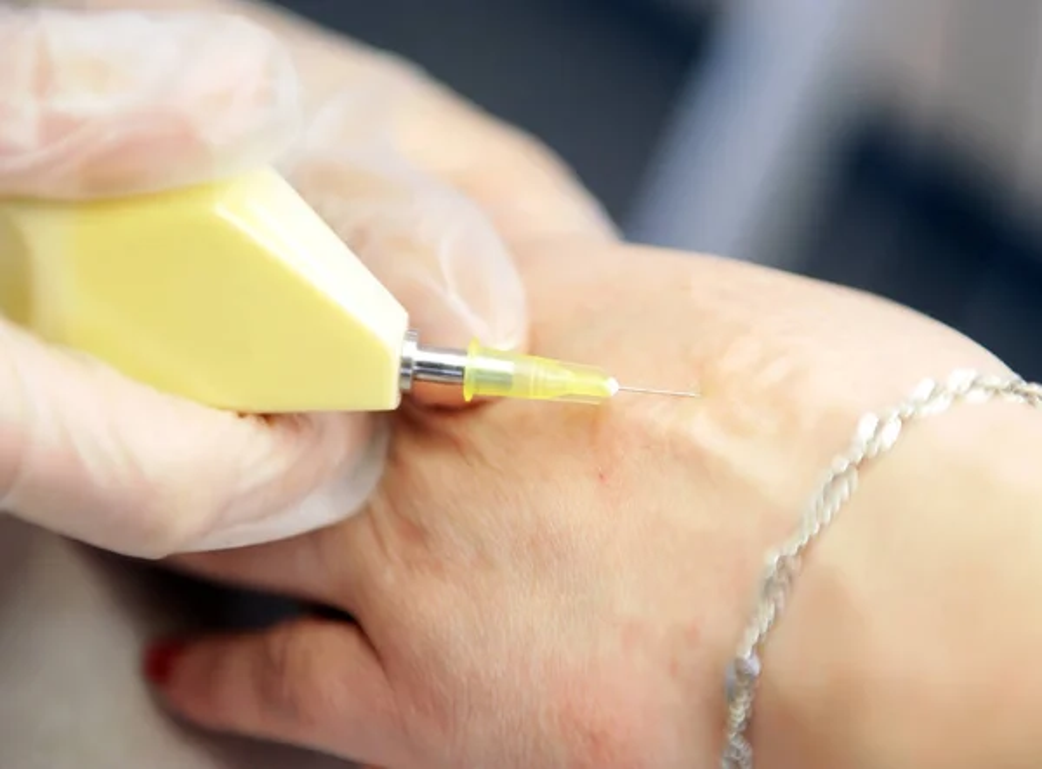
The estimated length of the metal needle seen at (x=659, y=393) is 0.5 inches.
